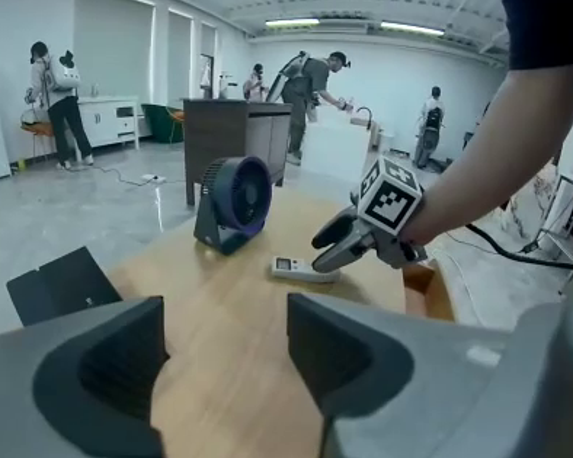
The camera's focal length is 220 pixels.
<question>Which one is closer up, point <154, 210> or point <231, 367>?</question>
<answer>point <231, 367></answer>
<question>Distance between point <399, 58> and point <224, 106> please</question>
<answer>494 centimetres</answer>
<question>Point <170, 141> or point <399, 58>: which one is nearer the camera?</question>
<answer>point <170, 141></answer>
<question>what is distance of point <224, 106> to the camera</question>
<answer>100 centimetres</answer>
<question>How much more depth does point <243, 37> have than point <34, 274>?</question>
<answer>394 centimetres</answer>
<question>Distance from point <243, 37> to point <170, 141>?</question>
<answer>371 centimetres</answer>
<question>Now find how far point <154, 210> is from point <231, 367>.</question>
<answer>135 centimetres</answer>
